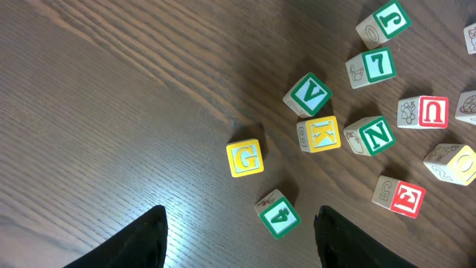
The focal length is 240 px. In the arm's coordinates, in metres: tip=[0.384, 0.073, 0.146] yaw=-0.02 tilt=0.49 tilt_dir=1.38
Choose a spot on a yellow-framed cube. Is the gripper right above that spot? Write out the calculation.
Yellow-framed cube: at (243, 151)
Spot straight below the gripper: (225, 171)
Gap right in the picture ~ 0.016 m
Gap up in the picture ~ 0.022 m
Picture right, in the arm's axes = (cos(yaw), sin(yaw)) = (cos(-0.02), sin(-0.02)) = (1.000, -0.020)
Picture up, in the arm's axes = (-sin(yaw), cos(yaw)) = (0.020, 1.000)
Move = gap right * picture right + gap up * picture up = 0.016 * (1.000, -0.020) + 0.022 * (0.020, 1.000) = (0.016, 0.022) m
Target = tip + move = (0.384, 0.073) + (0.016, 0.022) = (0.400, 0.095) m
Length of the move = sqrt(0.016**2 + 0.022**2) = 0.027 m
Lined up (within 0.02 m)? 0.027 >= 0.02, so no
